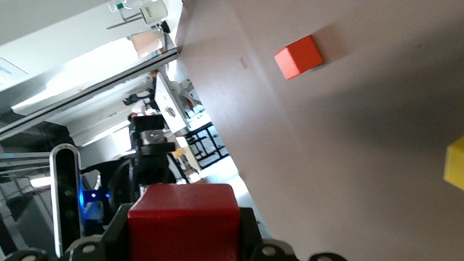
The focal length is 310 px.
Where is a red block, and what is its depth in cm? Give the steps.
Pixel: (301, 56)
Endpoints: (279, 67), (317, 48)
Size in the image = sqrt((317 - 279)^2 + (67 - 48)^2) = 42 px
True size ≈ 6.7 cm
Distance = focal length * true size / size in the image = 310 * 6.7 / 42 = 49.5 cm
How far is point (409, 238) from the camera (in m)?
0.507
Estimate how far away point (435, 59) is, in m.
0.325
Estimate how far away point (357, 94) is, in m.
0.462
